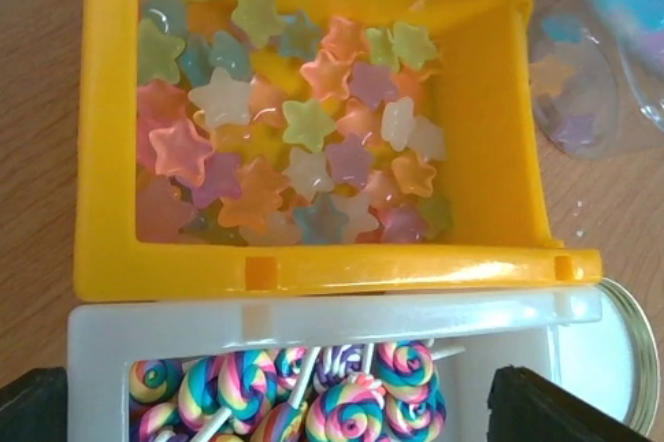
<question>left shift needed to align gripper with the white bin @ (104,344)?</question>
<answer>Yep</answer>
